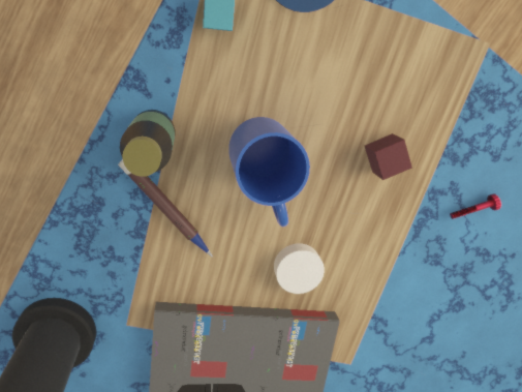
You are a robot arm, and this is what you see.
<question>What is the distance between the camera and the block at (388, 156)?</question>
<answer>about 48.5cm</answer>
<question>Estimate depth: the cylinder at (298, 268).</question>
<answer>about 52.6cm</answer>
<question>Depth of the spot at pixel (390, 118) minus depth of the cube at (218, 13)?</question>
<answer>about 8.0cm</answer>
<question>How far does the camera sit from the bottle at (148, 143)?</question>
<answer>about 36.7cm</answer>
<question>how far away is the mug at (269, 163) from the book at (243, 354)</question>
<answer>about 23.4cm</answer>
<question>How far from the camera would you say the book at (243, 354) is?</question>
<answer>about 55.3cm</answer>
